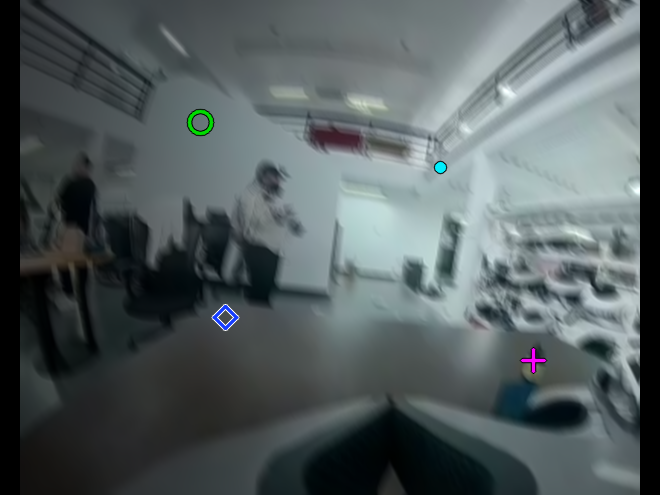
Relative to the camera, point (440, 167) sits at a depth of 3.9 meters.
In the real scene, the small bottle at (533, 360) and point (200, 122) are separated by 4.7 meters, point to point.
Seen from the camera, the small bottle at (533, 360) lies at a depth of 0.3 meters.
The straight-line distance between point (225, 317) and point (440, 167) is 4.4 meters.
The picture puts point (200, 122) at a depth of 3.5 meters.
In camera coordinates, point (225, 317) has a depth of 0.6 meters.
